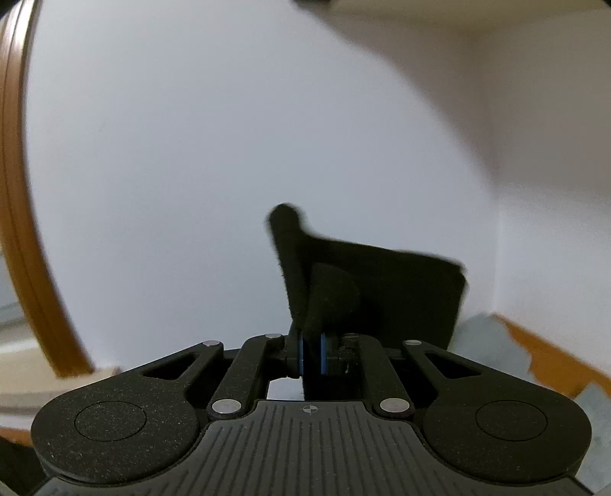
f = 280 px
- Report the depth value at the surface at <281, 115>. Give it in mm. Leave out the unit.
= 252
- Report the depth value at the surface at <471, 108>. Give it in mm. Leave out the unit.
= 286
- Report the depth value at the surface at <149, 44>. Give it in mm. Leave out the unit.
= 193
- Report the depth value at the surface at <262, 118>. Give it in mm. Leave out the unit.
= 248
- Report the depth value at the surface at <539, 374>. Give it in mm. Leave out the unit.
= 229
